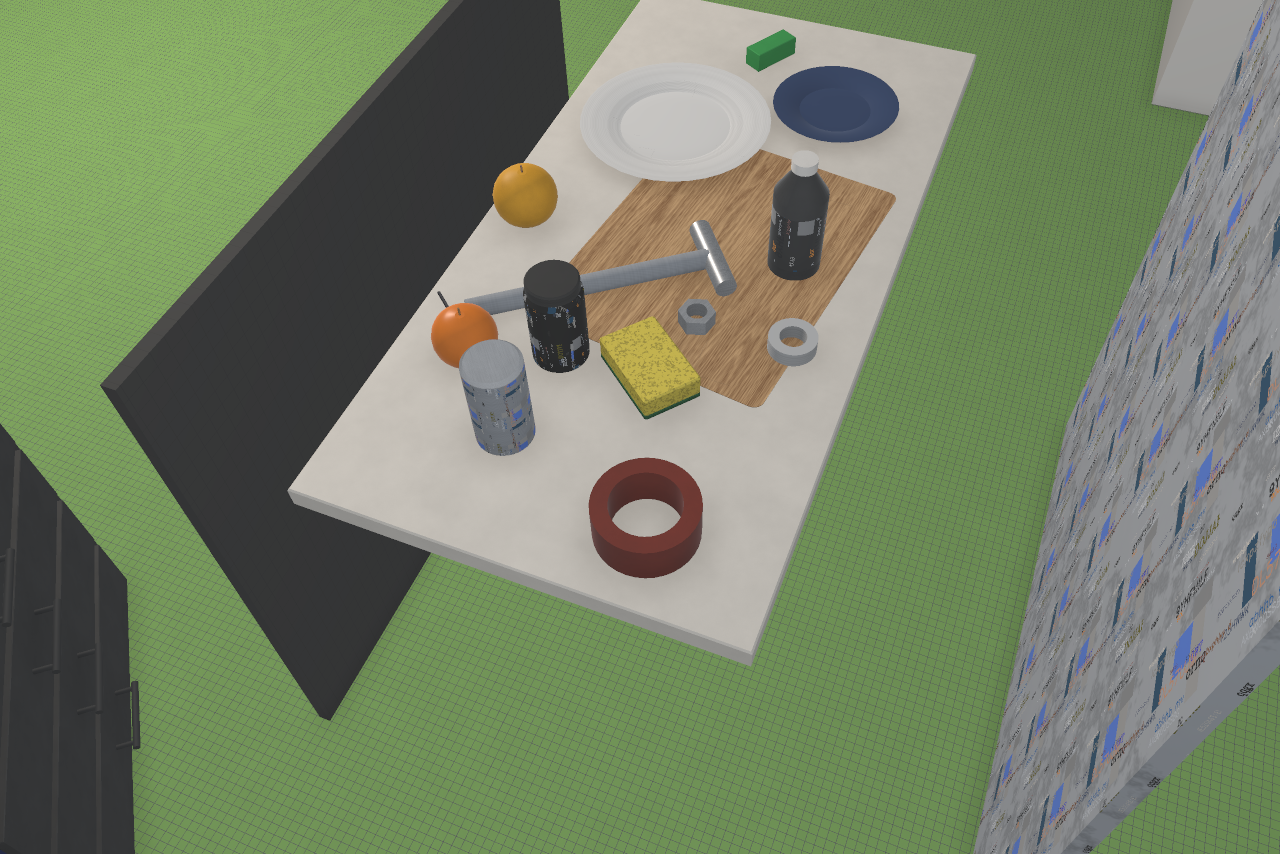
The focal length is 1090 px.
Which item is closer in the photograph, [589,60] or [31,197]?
[31,197]

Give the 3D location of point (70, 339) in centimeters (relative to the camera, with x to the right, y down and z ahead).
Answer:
(-122.1, -18.8, 233.3)

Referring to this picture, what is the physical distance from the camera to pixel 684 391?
1197 millimetres

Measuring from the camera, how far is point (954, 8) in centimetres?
299.5

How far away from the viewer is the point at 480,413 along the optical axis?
3.674 ft

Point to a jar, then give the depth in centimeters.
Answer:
[556,316], 116.6 centimeters

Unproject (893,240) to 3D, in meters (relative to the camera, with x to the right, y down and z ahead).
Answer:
(0.318, -0.234, 1.364)

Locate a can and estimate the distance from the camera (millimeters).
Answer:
(498, 396), 1094 millimeters

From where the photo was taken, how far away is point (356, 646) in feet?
5.922

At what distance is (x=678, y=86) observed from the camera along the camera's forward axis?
5.114ft

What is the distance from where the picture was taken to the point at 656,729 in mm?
1767

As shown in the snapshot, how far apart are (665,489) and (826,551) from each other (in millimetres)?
915

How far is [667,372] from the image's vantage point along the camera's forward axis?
120.0 cm

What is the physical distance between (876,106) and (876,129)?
59mm

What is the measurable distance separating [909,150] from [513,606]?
1.007 m

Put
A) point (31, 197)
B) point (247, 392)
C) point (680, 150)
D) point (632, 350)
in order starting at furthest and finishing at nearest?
point (31, 197) > point (680, 150) > point (247, 392) > point (632, 350)

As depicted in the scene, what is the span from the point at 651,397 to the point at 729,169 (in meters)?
0.412

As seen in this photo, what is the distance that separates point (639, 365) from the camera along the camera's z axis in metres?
1.207

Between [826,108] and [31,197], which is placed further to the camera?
[31,197]
